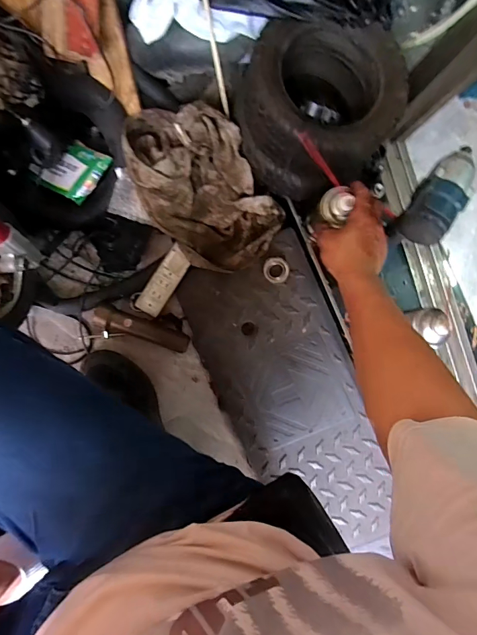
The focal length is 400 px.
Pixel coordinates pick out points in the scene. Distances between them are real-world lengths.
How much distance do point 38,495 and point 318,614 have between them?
24.9 centimetres

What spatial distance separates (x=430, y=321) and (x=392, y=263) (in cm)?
21.9

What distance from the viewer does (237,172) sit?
0.715m

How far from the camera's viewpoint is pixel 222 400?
78.1cm

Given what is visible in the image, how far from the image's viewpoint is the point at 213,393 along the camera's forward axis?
0.783 m

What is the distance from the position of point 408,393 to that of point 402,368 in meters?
0.026

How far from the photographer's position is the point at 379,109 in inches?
25.22

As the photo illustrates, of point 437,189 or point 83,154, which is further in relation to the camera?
point 83,154

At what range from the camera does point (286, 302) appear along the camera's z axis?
2.487ft

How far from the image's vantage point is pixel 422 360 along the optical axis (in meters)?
0.398

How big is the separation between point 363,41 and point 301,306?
447 millimetres

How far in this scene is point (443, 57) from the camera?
0.601 meters

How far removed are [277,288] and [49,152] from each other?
445mm

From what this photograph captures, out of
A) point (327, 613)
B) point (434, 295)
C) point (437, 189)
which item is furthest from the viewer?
point (434, 295)

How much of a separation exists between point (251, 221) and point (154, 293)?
22.6 centimetres

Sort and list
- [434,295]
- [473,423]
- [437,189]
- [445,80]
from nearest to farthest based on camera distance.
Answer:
1. [473,423]
2. [437,189]
3. [445,80]
4. [434,295]

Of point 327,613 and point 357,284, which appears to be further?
point 357,284

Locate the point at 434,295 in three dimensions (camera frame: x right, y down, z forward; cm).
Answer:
(38.8, -4.3, 79.1)

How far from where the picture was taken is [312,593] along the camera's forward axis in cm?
25.5

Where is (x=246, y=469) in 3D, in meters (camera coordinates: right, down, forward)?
(0.016, 0.296, 0.777)

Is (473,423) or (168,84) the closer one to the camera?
(473,423)

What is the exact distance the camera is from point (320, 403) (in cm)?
76.1

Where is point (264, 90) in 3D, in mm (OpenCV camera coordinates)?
(38, -336, 589)
